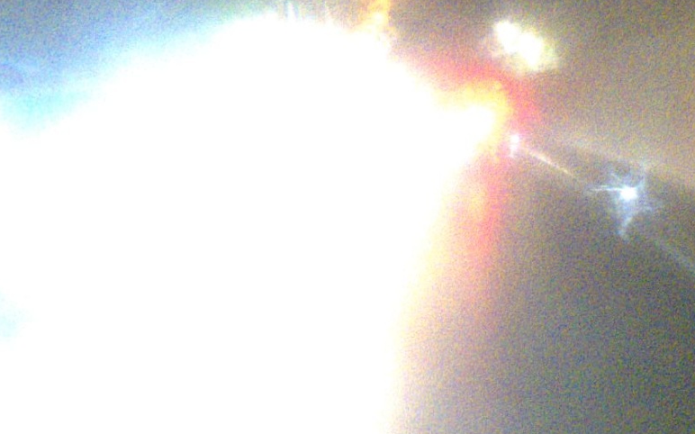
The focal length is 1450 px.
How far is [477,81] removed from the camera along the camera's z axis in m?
28.7

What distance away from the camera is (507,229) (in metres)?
28.7

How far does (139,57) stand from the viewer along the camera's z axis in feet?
42.0

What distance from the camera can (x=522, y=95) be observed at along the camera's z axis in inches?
1119

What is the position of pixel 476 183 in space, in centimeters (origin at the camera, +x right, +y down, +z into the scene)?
(257, -64, 2882)

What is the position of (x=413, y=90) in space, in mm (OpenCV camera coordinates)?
(1302, -2388, 28757)

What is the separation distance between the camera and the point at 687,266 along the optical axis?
1339 centimetres

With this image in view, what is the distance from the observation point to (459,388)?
801 cm

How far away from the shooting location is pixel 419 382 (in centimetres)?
827

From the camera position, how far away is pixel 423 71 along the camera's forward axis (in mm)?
28749

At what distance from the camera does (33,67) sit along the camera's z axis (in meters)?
12.6
